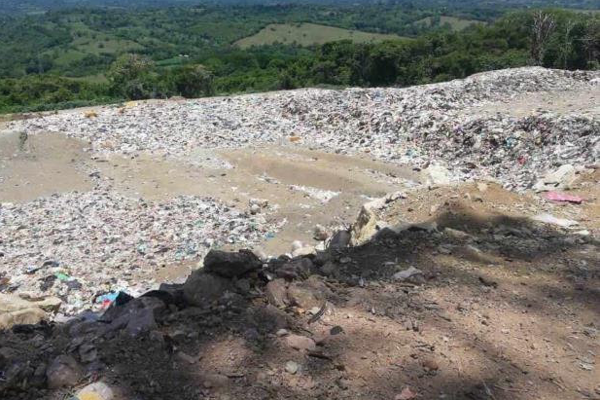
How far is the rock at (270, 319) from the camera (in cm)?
339.5
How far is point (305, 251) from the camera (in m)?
6.496
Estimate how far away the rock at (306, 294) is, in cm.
371.1
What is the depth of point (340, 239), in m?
6.344
